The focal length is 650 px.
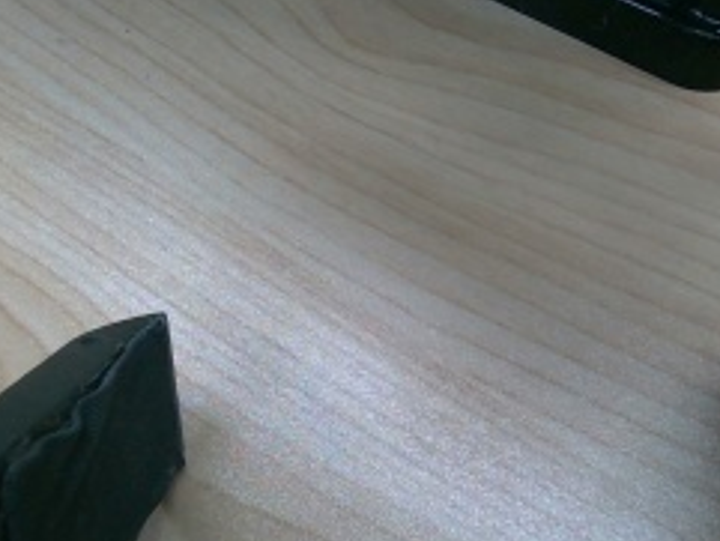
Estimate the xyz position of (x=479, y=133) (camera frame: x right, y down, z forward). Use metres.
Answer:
(0.023, -0.026, 0.125)

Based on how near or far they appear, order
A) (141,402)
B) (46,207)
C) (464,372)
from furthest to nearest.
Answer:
(46,207) > (464,372) > (141,402)

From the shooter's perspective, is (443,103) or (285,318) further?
(443,103)

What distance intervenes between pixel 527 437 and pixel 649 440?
0.73 inches

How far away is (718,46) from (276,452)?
0.11m

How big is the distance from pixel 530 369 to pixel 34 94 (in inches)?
4.44

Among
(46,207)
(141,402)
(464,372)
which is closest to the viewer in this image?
(141,402)

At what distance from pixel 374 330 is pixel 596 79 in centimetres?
7.0

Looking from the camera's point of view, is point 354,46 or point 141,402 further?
point 354,46

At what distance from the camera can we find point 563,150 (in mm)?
121

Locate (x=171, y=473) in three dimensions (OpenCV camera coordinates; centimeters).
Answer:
(-2.7, 2.9, 9.6)

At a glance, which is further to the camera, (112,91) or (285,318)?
(112,91)

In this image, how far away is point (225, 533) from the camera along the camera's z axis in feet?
0.30

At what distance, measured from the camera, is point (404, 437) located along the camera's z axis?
9.7 centimetres

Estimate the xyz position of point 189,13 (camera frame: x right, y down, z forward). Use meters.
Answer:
(-0.037, -0.056, 0.148)

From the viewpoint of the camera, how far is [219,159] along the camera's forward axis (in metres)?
0.13

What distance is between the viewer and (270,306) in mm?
110

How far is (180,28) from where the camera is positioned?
0.15m

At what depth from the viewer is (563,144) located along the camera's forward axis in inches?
4.79

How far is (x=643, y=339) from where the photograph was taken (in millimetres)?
101

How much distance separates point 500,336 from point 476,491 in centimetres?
2.5

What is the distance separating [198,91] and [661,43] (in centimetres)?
9.2

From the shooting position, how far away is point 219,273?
0.375 ft
